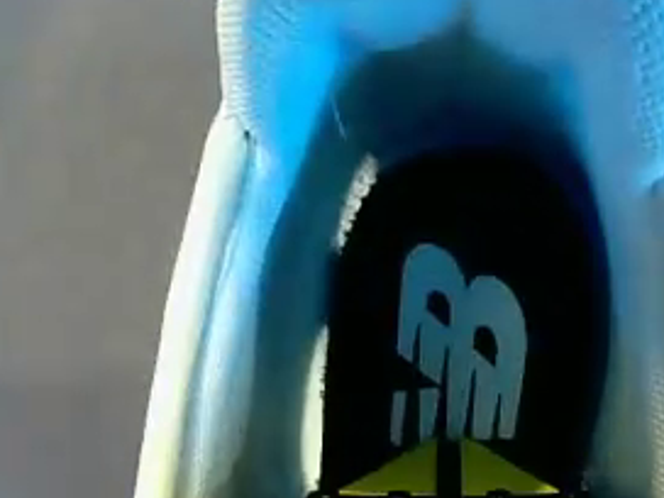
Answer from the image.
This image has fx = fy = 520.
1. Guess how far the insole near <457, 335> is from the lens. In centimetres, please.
~10 cm
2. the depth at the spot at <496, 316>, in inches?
~4 in
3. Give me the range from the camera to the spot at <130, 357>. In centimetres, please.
~15 cm
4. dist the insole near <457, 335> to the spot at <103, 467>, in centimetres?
~13 cm
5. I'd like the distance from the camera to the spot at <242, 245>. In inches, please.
~3 in
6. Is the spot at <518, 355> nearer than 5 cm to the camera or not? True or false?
false
